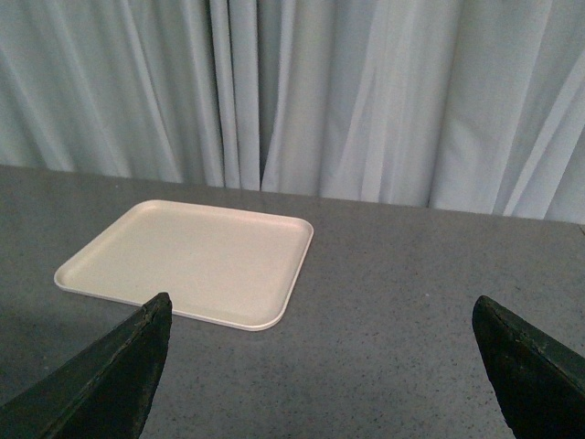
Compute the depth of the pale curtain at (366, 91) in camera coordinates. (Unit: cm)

The z-distance from the camera to the pale curtain at (366, 91) is 51.8 cm.

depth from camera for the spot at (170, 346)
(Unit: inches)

The distance from the camera to the spot at (170, 346) is 15.2 in.

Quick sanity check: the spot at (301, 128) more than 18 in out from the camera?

Yep.

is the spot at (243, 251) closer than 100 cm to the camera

Yep.

